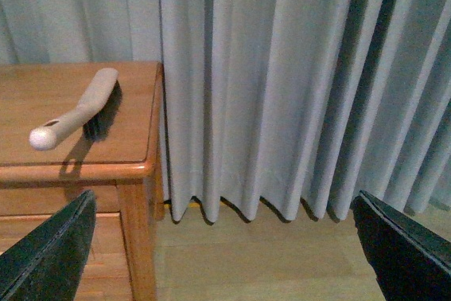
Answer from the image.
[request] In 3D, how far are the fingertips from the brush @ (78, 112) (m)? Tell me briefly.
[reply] 0.303 m, roughly.
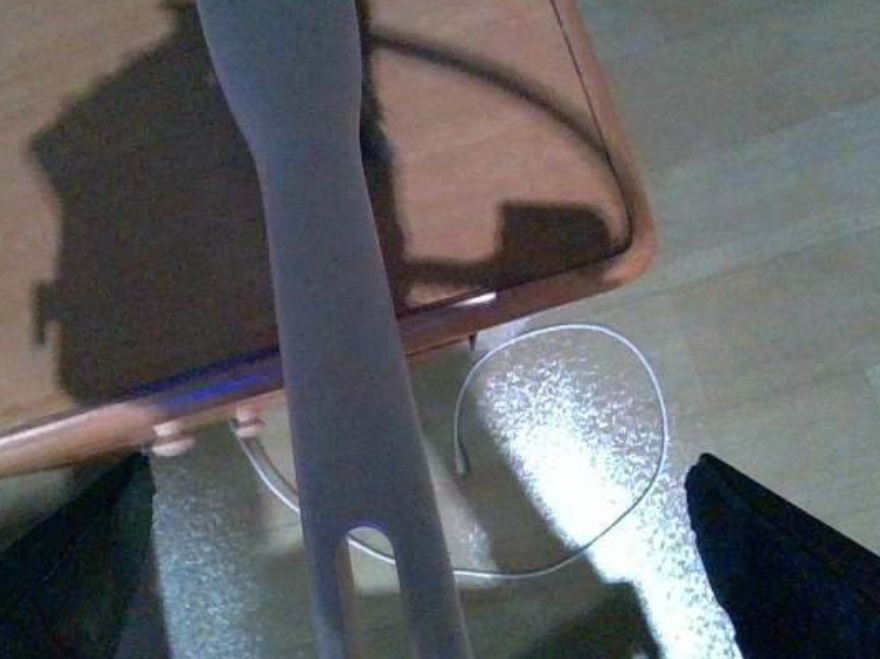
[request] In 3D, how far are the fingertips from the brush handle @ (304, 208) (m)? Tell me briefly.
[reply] 0.071 m, roughly.
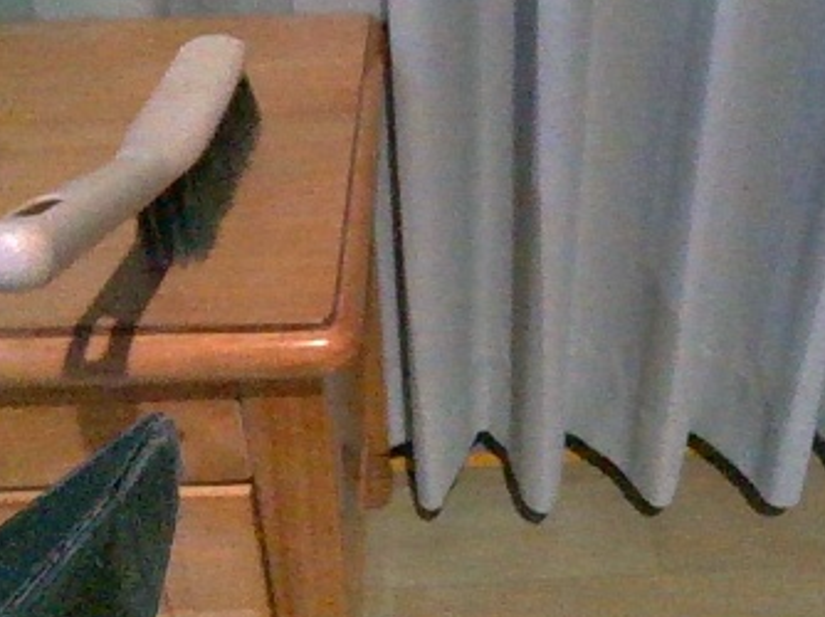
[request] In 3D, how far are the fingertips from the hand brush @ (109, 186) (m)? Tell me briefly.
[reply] 0.289 m, roughly.
